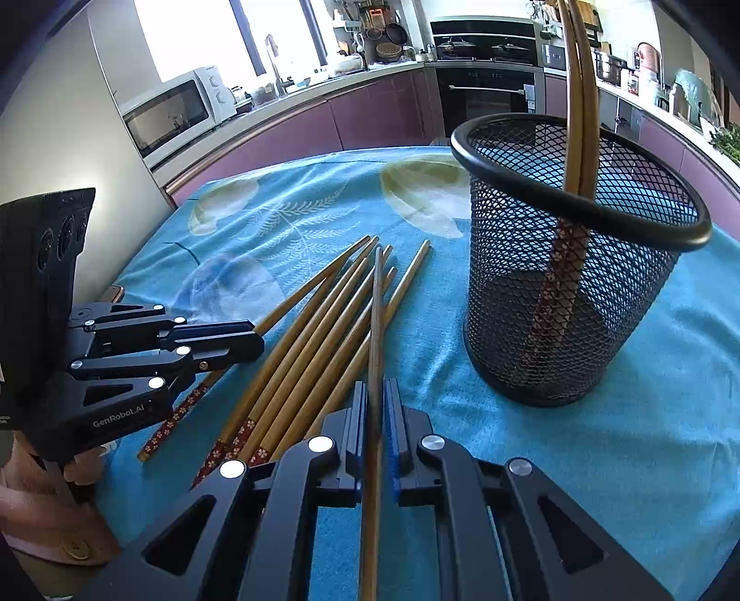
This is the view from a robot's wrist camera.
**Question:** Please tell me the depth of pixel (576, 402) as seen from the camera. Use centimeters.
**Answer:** 10.1 cm.

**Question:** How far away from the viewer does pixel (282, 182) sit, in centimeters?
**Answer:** Depth: 29.7 cm.

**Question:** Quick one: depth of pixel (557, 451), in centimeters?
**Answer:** Looks like 9.2 cm.

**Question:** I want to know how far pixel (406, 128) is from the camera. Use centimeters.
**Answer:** Pixel (406, 128) sits about 155.5 cm away.

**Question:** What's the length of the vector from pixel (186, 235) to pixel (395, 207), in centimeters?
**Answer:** 28.2 cm or so.

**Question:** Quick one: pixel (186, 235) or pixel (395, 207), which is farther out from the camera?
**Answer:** Probably pixel (186, 235).

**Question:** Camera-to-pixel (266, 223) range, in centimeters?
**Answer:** It's about 24.9 cm away.

